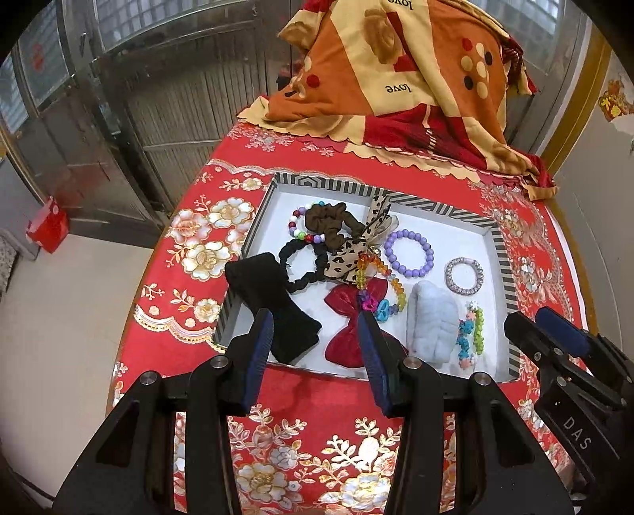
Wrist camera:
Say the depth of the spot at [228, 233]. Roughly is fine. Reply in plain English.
Somewhere near 0.30 metres.
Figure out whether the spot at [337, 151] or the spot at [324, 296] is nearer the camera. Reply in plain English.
The spot at [324, 296] is in front.
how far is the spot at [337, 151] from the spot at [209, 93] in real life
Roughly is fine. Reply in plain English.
Looks like 0.56 metres.
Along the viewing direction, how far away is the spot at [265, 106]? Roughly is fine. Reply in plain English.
Its depth is about 0.45 metres.
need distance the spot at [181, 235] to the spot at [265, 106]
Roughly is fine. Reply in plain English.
About 0.35 metres apart.
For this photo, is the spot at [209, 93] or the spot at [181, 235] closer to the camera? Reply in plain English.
It looks like the spot at [181, 235] is nearer.
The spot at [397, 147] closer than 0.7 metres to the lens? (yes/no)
Yes
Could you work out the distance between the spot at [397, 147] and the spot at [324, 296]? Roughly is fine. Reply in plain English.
About 0.31 metres.
